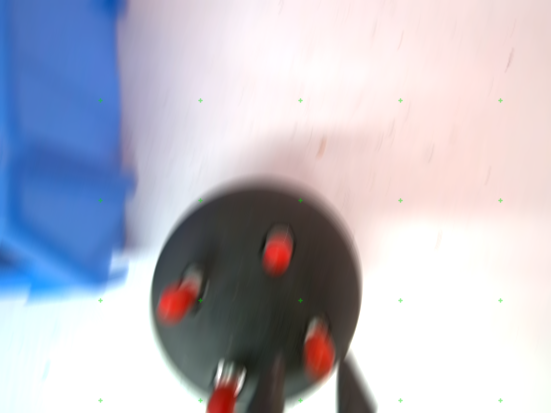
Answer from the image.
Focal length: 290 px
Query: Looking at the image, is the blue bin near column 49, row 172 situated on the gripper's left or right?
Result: left
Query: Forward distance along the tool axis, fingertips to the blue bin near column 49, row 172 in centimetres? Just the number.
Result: 7.0
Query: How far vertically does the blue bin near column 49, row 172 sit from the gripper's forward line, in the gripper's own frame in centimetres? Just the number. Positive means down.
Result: -3.8
